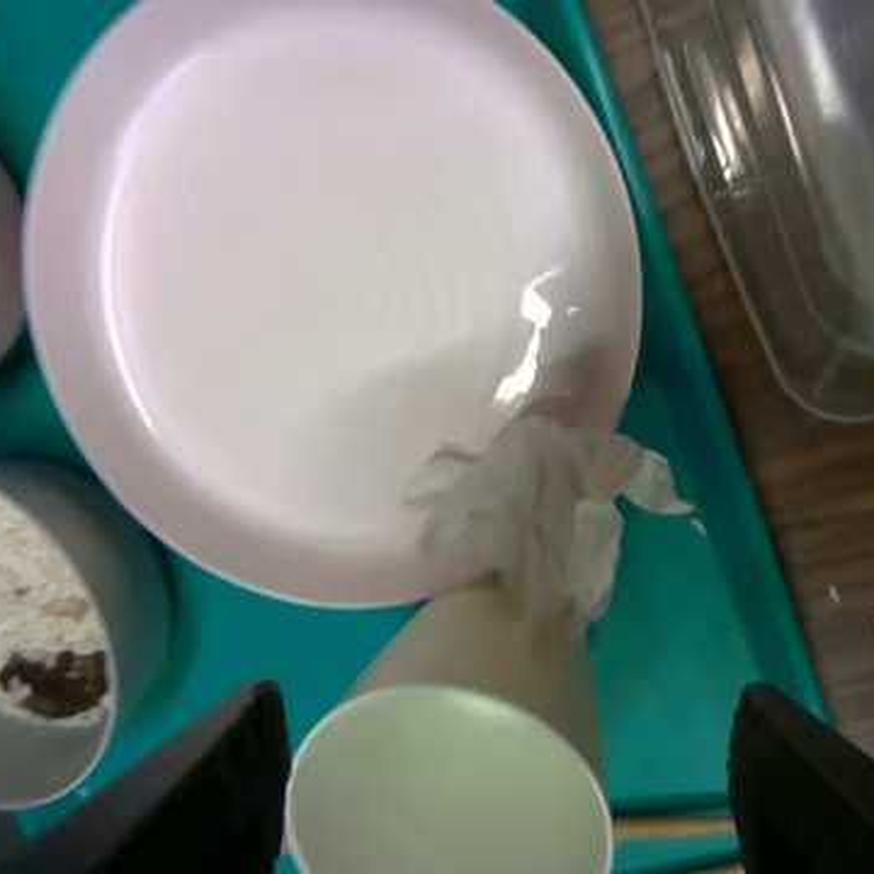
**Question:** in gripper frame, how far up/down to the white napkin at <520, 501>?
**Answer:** Down: 1.4 inches.

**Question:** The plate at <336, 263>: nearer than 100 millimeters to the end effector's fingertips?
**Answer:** No.

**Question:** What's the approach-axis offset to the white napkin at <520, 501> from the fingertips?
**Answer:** Around 4.7 inches.

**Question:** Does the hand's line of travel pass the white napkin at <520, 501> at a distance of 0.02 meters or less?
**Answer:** No.

